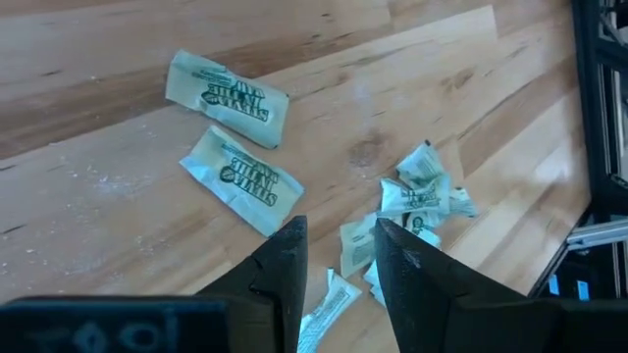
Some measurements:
how far forward along the gripper's axis is the small wrapper located at (251,185) relative to the finger tips
1: 12.9 cm
2: 3.3 cm
3: 5.2 cm
4: 8.2 cm
3
Must the jaws be moved left so they line up with the small wrapper located at (251,185)?
1: No
2: Yes
2
